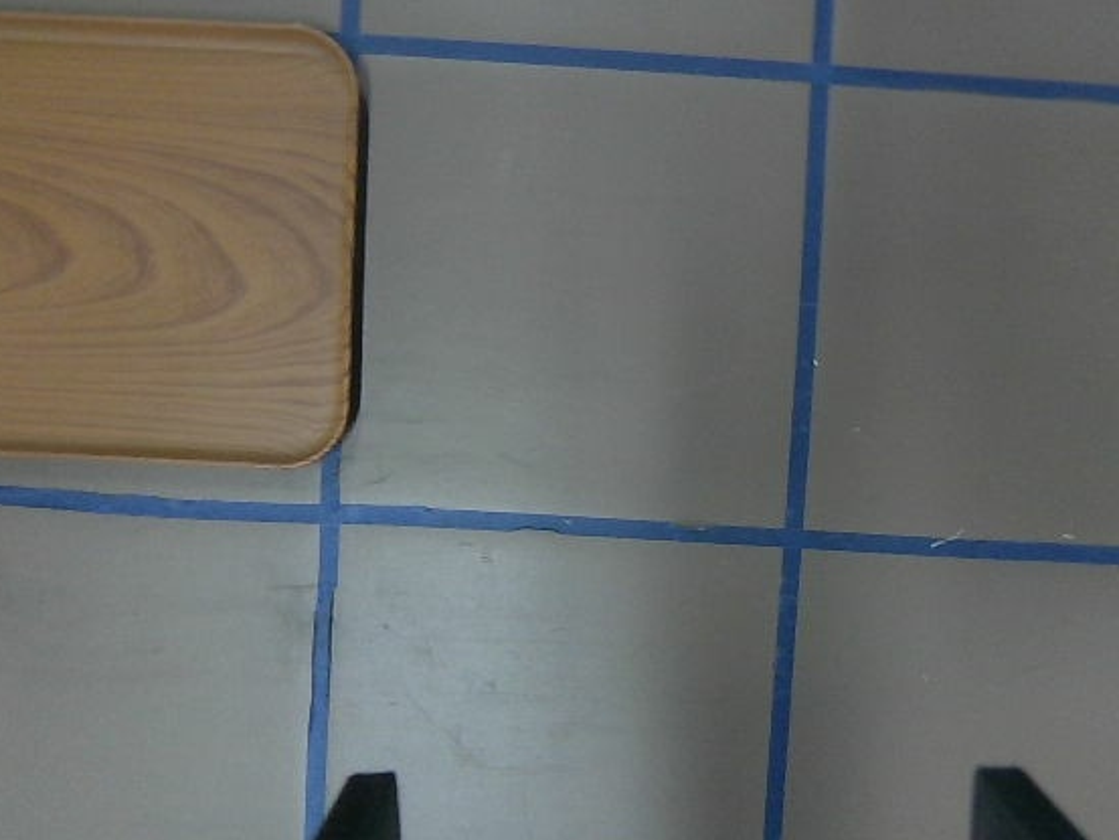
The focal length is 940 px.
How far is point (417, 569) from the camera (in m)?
0.49
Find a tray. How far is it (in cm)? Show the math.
Location: (158, 169)
Opposite edges: (145, 457), (158, 22)
Apparent size = √((158 − 145)² + (457 − 22)²) = 435 px
Actual size ≈ 22.1 cm
Distance = focal length × actual size / apparent size = 940 × 22.1 / 435 = 47.8 cm
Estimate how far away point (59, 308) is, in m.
0.48
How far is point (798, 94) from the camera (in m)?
0.48
